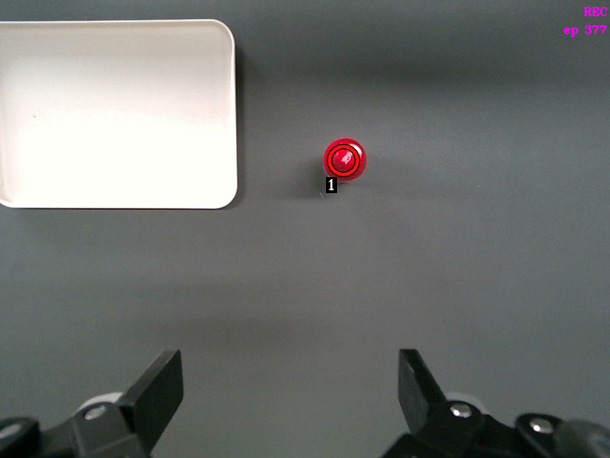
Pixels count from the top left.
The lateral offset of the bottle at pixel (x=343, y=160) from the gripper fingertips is 47 mm right.
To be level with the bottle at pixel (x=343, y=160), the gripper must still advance 272 mm.
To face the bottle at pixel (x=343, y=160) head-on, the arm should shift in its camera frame up.
